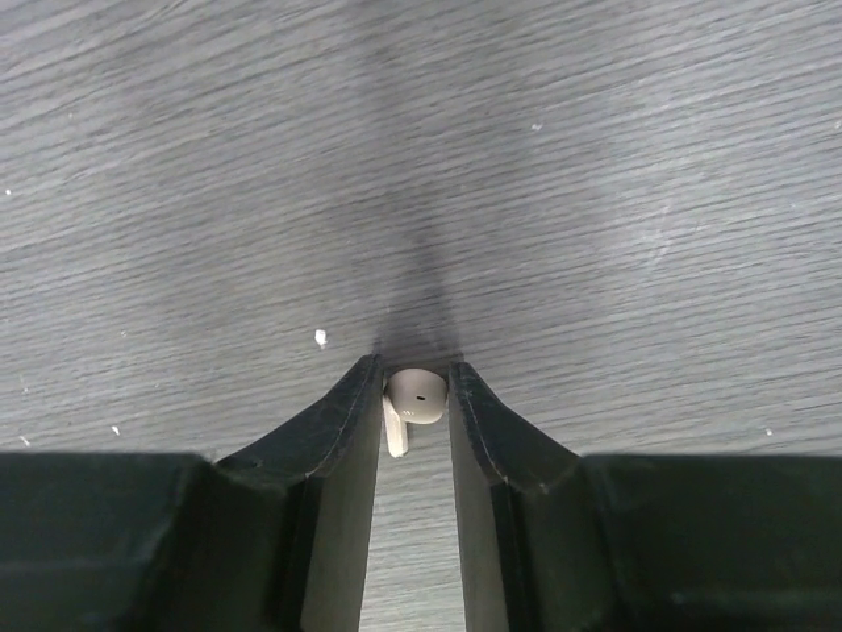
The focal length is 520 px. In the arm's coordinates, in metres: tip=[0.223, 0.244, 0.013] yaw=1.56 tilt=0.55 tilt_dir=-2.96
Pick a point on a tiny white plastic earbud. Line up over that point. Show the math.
Tiny white plastic earbud: at (416, 391)
Going straight down, the gripper lands at: (413, 377)
Error right in the picture: about 0.001 m
Error up in the picture: about -0.004 m
Picture right, in the arm's axes = (cos(yaw), sin(yaw)) = (cos(1.56), sin(1.56)) = (0.011, 1.000)
Picture up, in the arm's axes = (-sin(yaw), cos(yaw)) = (-1.000, 0.011)
Move = error right * picture right + error up * picture up = 0.001 * (0.011, 1.000) + (-0.004) * (-1.000, 0.011) = (0.004, 0.001) m
Goal = tip + move = (0.223, 0.244) + (0.004, 0.001) = (0.227, 0.245) m
Distance to move = sqrt(0.004^2 + 0.001^2) = 0.004 m
Lined up before moving (within 0.02 m)? 0.004 < 0.02, so yes
